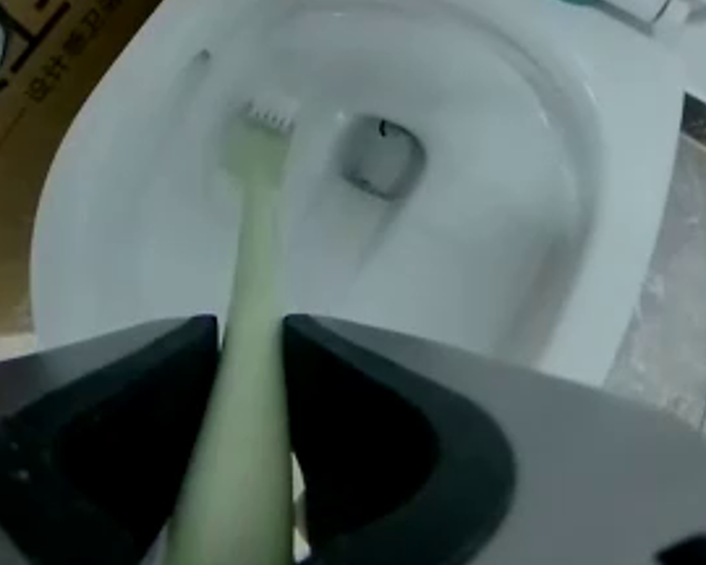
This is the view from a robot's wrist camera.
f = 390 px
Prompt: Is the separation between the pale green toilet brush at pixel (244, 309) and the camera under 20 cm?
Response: Yes.

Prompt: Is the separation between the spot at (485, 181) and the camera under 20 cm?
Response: No.

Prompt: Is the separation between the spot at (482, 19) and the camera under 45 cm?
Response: Yes.

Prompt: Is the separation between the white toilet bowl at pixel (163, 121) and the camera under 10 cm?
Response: No.

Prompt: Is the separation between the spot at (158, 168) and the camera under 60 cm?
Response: Yes.

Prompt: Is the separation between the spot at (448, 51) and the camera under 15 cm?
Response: No.

